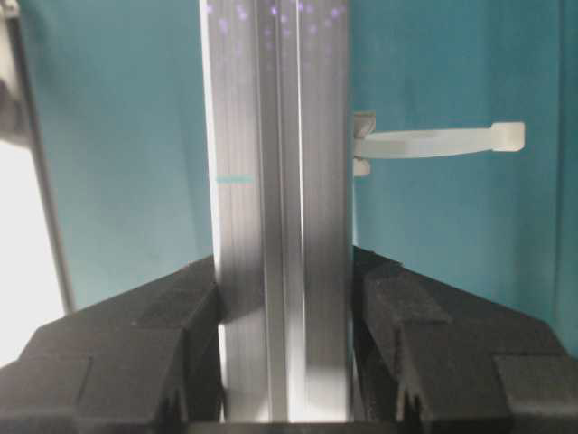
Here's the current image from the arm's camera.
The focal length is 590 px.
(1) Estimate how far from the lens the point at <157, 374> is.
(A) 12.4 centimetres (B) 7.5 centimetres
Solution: (B) 7.5 centimetres
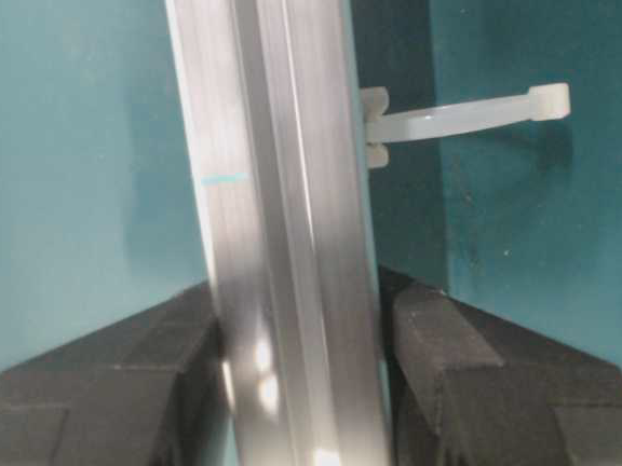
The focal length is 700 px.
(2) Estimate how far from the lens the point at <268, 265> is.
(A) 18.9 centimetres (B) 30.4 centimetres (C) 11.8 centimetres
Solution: (C) 11.8 centimetres
